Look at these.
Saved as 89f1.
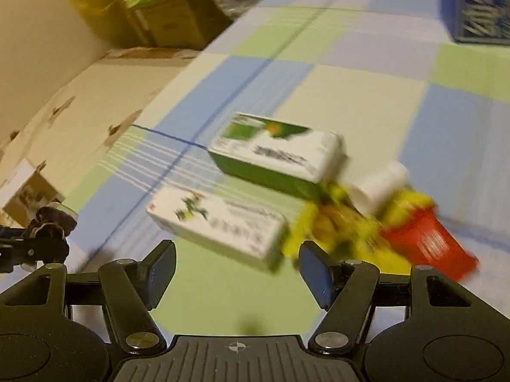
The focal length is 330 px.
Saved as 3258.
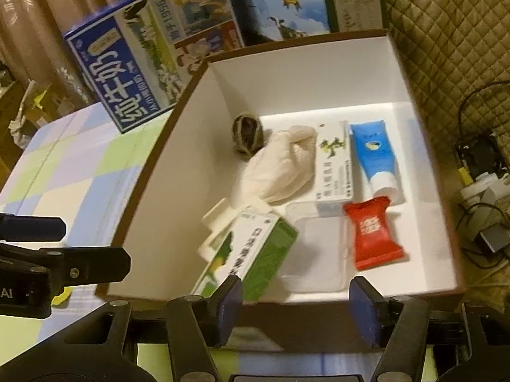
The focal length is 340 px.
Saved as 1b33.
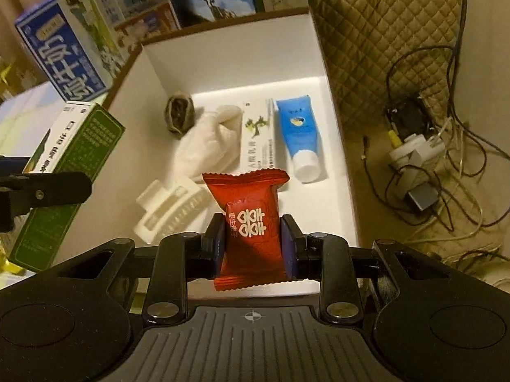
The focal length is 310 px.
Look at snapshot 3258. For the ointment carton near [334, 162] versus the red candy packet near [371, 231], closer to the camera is the red candy packet.
